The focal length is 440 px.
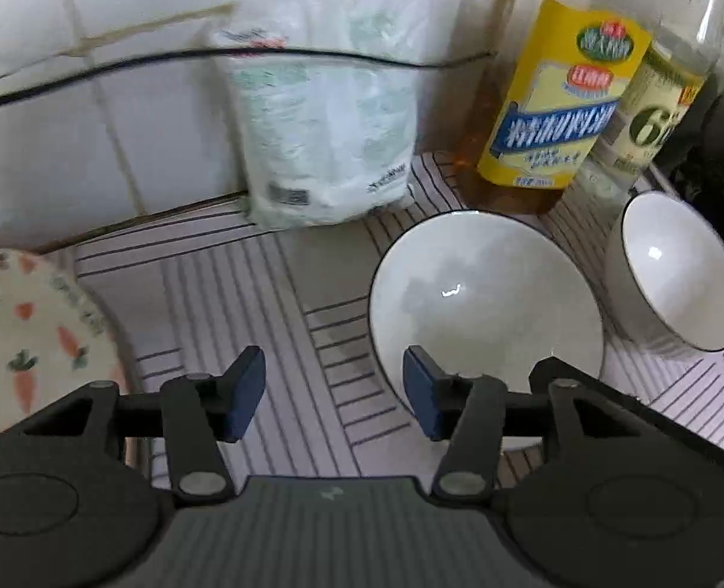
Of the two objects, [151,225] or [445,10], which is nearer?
[445,10]

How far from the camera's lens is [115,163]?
22.1 cm

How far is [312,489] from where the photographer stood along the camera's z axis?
63mm

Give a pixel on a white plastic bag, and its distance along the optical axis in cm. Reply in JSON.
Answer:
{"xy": [324, 124], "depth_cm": 19.8}

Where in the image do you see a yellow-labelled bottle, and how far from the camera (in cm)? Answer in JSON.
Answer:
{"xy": [556, 118], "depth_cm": 22.1}

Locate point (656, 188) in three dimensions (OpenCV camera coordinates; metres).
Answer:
(0.283, -0.093, 0.347)

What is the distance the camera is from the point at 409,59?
198 millimetres

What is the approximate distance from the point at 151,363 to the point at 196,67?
0.158m

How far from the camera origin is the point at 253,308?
241mm

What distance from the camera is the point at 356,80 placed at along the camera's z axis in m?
0.191

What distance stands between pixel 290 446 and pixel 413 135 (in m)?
0.176

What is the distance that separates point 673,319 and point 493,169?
18.3 centimetres

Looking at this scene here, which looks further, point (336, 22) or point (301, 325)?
point (301, 325)

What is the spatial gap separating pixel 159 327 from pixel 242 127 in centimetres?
11.8

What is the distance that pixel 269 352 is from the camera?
9.11 inches

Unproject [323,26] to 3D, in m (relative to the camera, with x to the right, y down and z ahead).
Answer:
(-0.016, -0.120, 0.173)

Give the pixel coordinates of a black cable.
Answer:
(28, 95)

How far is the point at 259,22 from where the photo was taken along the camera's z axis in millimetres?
166

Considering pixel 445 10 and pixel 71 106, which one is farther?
pixel 445 10

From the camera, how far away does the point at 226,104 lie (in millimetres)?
221
